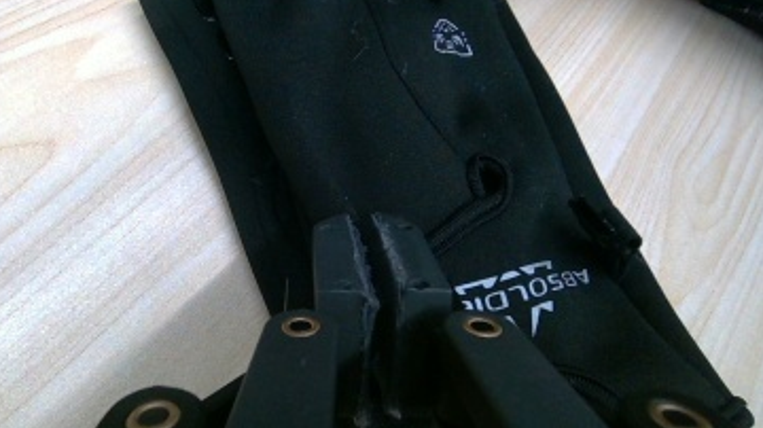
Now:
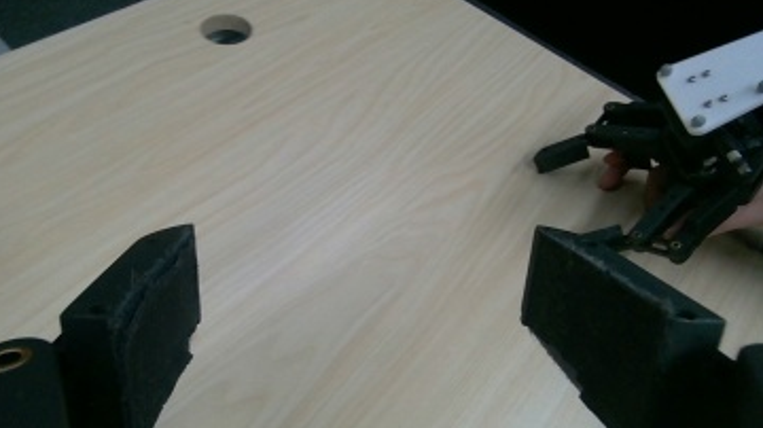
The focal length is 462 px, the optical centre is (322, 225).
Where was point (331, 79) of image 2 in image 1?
out of view
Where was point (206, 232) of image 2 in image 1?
out of view
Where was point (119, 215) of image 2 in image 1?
out of view
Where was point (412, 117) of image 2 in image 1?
out of view
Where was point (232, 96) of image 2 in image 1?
out of view
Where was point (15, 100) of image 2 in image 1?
out of view
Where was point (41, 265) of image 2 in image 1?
out of view
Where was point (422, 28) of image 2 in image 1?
out of view
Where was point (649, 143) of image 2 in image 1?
out of view
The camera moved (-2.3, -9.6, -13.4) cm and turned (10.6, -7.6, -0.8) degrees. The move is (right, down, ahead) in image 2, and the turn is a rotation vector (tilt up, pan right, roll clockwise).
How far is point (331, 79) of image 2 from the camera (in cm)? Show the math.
Match in image 1: out of view, so can't triangulate
Depth by eye ≈ 42.4 cm
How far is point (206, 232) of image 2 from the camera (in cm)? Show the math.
Match in image 1: out of view, so can't triangulate
Depth by eye ≈ 32.0 cm
